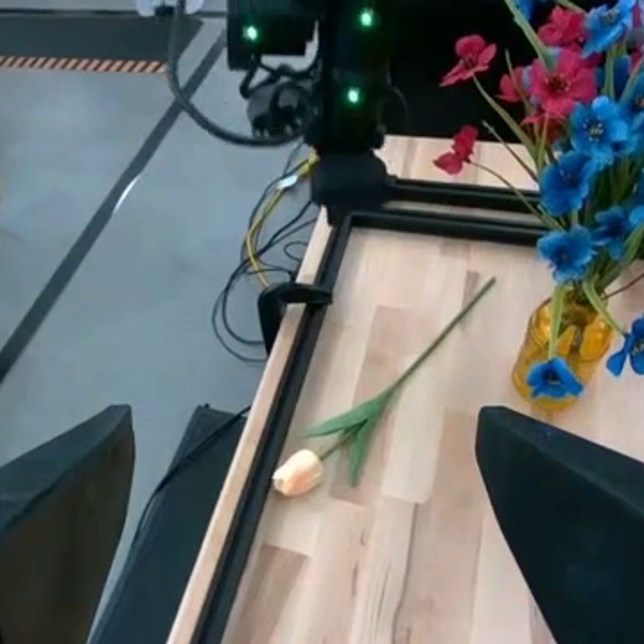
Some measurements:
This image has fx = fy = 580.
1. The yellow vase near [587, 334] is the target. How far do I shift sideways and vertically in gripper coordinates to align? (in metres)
0.259 right, 0.110 down
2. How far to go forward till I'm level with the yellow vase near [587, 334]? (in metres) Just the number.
0.347
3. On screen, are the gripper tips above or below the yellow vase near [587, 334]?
below
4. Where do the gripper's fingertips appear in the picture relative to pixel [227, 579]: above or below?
above
